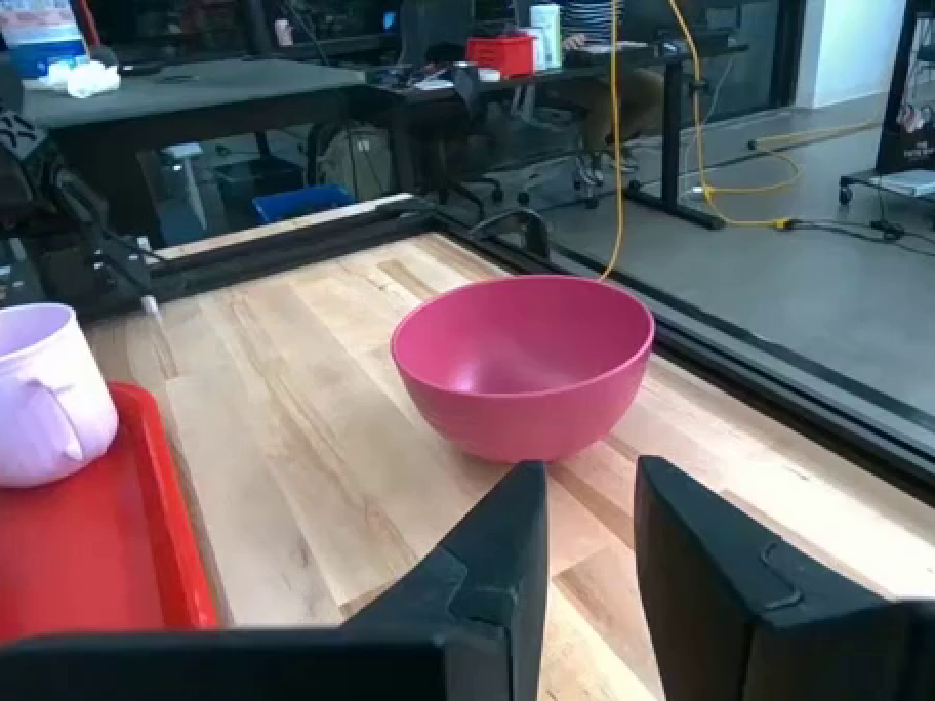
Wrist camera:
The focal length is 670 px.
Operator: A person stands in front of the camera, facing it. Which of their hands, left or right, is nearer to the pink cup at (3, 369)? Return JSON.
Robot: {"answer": "right"}
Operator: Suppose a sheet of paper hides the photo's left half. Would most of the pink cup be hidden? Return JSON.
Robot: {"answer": "yes"}
